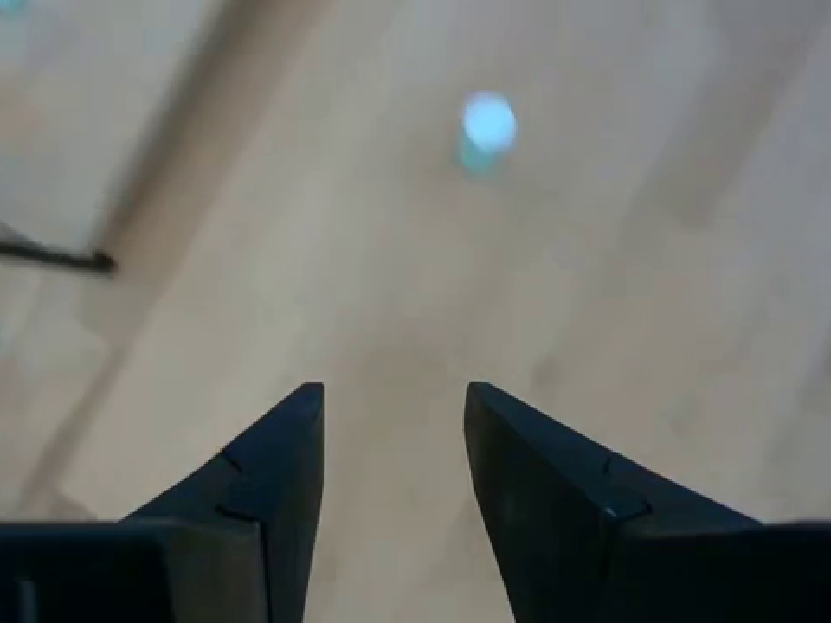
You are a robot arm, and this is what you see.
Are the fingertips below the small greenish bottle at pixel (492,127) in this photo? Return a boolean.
True

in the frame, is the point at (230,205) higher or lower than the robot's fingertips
Higher

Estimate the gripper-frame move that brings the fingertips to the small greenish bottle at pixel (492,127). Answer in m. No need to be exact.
Right 0.07 meters; up 0.05 meters; forward 0.22 meters

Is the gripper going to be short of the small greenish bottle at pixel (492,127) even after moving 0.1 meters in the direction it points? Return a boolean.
True

